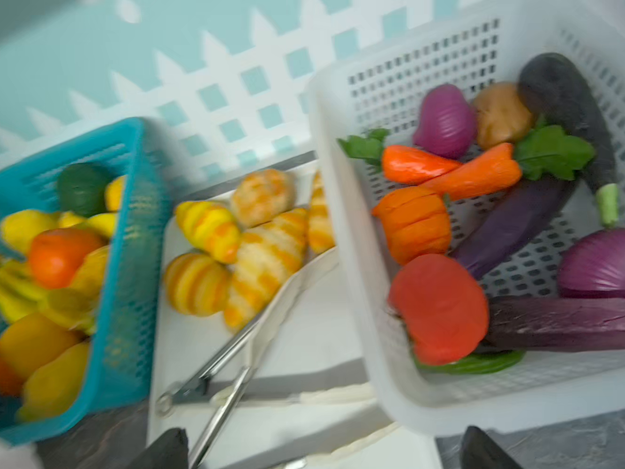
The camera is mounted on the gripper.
Which side, right or left, should the arm veer to deliberately nudge the orange carrot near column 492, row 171?
Options: left | right
=> right
If the orange carrot swapped spots with whatever lies at the centre of the frame, would the orange carrot head left or right?
Options: left | right
=> left
